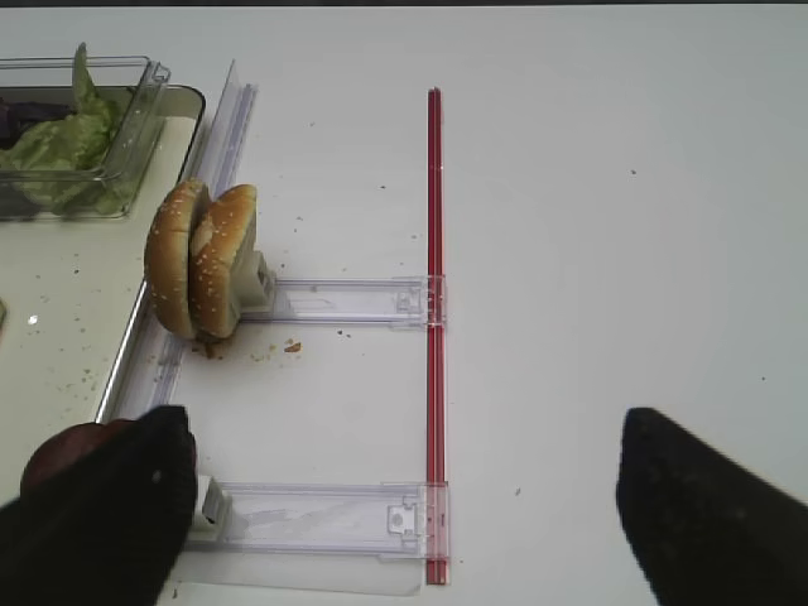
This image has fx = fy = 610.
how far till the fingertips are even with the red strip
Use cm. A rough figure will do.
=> ~20 centimeters
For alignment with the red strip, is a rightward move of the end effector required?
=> Yes
